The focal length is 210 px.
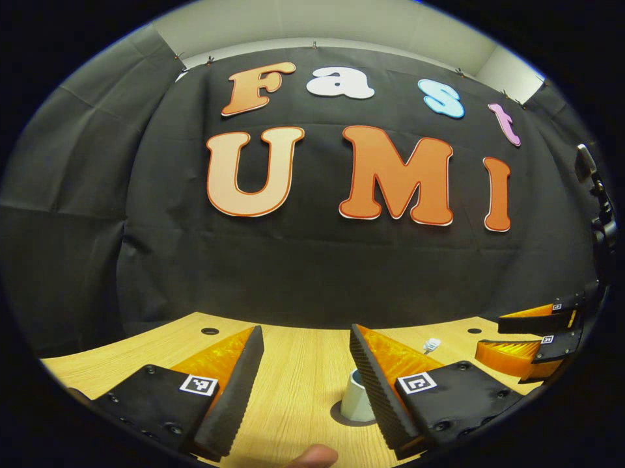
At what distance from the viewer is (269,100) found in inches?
21.61

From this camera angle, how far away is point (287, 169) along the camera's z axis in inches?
22.11

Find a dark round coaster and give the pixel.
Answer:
[338, 416]

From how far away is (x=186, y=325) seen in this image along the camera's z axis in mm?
507

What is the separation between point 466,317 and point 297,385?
28.51 inches

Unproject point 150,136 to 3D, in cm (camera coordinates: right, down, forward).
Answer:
(-55.1, -39.2, 47.6)

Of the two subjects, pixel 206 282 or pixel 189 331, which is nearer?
pixel 189 331

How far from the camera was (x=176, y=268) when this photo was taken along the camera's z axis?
0.572 meters

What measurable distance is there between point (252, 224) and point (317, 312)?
1.200ft

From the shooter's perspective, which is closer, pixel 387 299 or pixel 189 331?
pixel 189 331

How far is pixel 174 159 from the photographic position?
540mm

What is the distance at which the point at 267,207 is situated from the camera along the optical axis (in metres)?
0.570

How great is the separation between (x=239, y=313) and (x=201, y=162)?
1.918 feet

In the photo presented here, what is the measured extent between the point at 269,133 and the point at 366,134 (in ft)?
0.965

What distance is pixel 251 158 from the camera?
0.564m

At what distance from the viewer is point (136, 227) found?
0.475 meters

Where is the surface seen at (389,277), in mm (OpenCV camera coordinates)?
(236, 151, 592)
